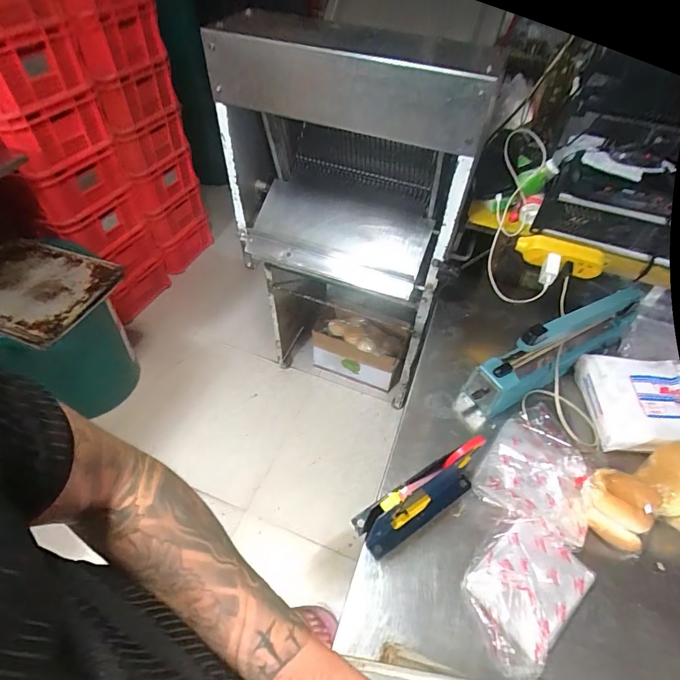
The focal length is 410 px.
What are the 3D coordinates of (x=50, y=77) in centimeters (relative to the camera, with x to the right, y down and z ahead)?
(-81.4, -73.7, 114.9)

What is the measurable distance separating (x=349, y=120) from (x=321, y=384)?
105.6cm

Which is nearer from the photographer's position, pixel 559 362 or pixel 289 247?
pixel 559 362

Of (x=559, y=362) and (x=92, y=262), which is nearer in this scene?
(x=559, y=362)

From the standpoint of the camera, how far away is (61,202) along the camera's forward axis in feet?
4.503

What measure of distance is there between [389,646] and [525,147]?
1.021 m

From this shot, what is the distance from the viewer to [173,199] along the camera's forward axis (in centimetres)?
178.0

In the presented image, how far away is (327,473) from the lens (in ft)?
4.643

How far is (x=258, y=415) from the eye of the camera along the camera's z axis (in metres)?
1.581

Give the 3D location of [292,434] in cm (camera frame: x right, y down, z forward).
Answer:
(-17.4, 34.9, 151.4)

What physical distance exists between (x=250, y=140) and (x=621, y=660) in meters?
1.236

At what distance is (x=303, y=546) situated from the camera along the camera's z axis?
4.209ft

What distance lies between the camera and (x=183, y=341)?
5.817 ft

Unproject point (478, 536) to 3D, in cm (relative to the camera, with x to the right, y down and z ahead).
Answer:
(21.9, 31.2, 64.9)

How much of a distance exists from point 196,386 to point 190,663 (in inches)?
56.79

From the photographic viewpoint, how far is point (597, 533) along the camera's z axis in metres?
0.632

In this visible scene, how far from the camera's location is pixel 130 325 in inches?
71.42

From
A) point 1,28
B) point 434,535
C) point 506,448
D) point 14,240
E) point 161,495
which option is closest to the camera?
point 161,495

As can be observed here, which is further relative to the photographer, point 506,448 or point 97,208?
point 97,208

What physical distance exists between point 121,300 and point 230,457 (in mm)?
733

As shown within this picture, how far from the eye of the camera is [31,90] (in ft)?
3.747

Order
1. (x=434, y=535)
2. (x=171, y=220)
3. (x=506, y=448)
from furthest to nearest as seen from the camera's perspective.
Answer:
(x=171, y=220)
(x=506, y=448)
(x=434, y=535)

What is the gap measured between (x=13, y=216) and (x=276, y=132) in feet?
3.221
